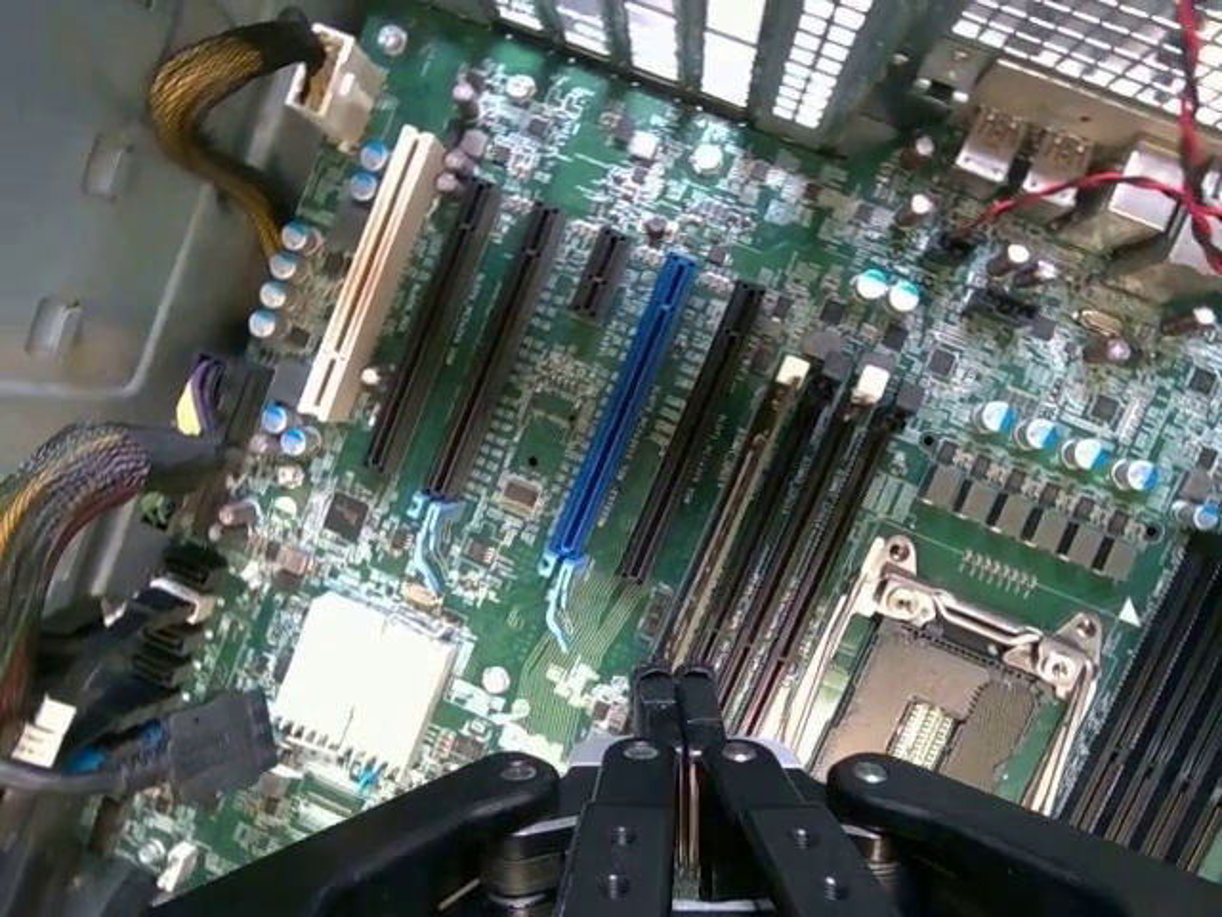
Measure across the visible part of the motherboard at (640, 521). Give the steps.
Actual span: about 26.0 cm
Endpoints: (256, 434), (1144, 635)
Span in pixels = sqrt((1144 - 256)^2 + (635 - 434)^2) = 910 px
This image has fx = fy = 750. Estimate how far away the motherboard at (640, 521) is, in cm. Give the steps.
Distance from the camera = focal length * actual span / span in pixels = 750 * 26.0 / 910 = 21.4 cm
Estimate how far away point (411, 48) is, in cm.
21.9
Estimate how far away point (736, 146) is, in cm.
21.3
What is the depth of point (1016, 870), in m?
0.082
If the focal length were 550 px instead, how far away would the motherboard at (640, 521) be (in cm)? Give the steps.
Distance from the camera = focal length * actual span / span in pixels = 550 * 26.0 / 910 = 15.7 cm
